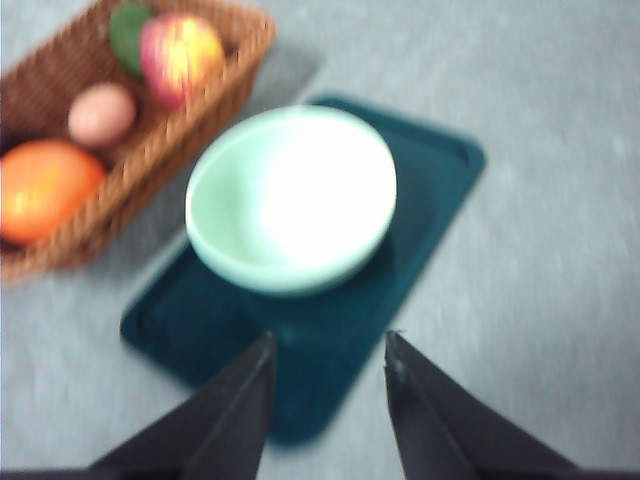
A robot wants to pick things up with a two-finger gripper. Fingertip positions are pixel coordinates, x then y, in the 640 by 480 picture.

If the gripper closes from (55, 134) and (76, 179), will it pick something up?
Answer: No

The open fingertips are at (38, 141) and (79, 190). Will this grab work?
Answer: No

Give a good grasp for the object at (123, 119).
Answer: [[63, 142], [161, 118]]

